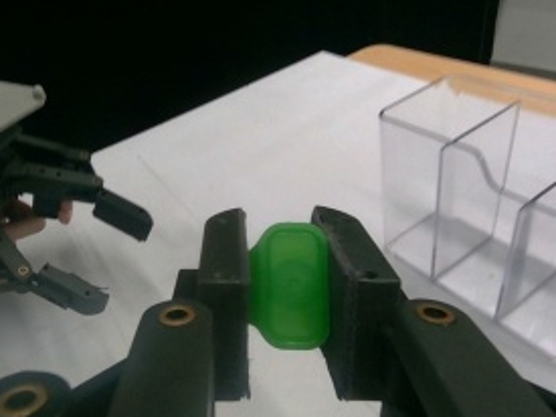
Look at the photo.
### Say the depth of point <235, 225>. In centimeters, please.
9.7 centimeters

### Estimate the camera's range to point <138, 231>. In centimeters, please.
28.1 centimeters

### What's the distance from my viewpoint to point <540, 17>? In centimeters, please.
160.8 centimeters

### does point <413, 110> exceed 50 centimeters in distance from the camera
no

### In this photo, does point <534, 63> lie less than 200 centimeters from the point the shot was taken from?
yes

